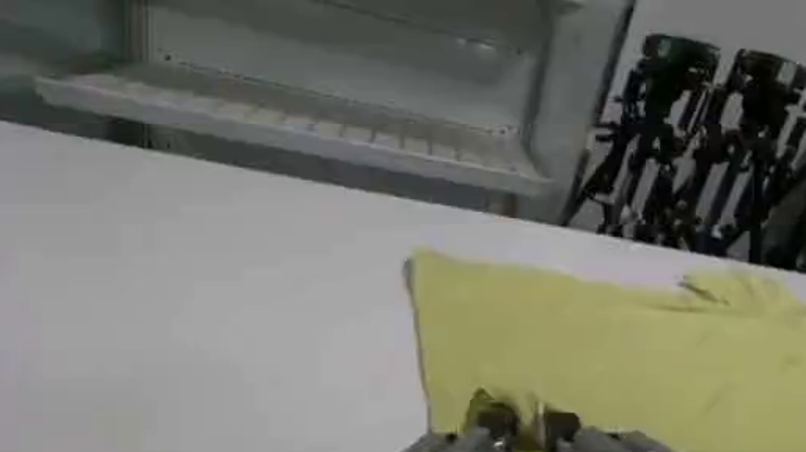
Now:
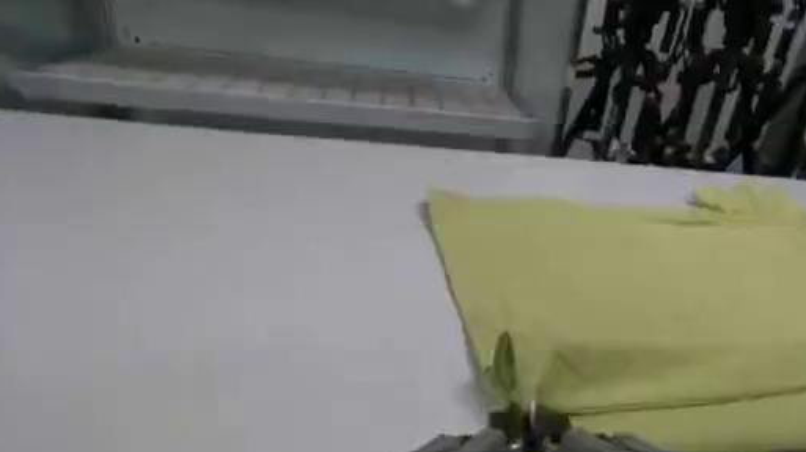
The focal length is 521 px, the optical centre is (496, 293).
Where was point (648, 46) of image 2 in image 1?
[666, 120]
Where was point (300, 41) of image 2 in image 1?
[327, 76]
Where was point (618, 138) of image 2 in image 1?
[629, 205]
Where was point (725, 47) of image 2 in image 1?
[740, 129]
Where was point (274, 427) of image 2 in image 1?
out of view
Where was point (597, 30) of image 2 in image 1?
[618, 99]
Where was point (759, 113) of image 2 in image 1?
[769, 195]
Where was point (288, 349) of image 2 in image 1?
[272, 435]
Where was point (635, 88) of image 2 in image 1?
[650, 160]
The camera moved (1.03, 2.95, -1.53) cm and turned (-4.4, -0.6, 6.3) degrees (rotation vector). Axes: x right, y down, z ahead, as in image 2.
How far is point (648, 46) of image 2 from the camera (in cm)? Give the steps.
In image 1: (666, 120)
Lens distortion: small
With the camera's turn undone = (666, 120) rotated by (4.4, 0.6, -6.3) degrees = (654, 55)
Disparity in y = 55 - 46 = 9 px, too small to triangulate
Depth by eye ≈ 110.2 cm
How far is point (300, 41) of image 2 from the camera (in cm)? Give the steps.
In image 1: (327, 76)
Lens distortion: small
With the camera's turn undone = (327, 76) rotated by (4.4, 0.6, -6.3) degrees = (302, 49)
Disparity in y = 49 - 41 = 8 px, too small to triangulate
Depth by eye ≈ 121.6 cm
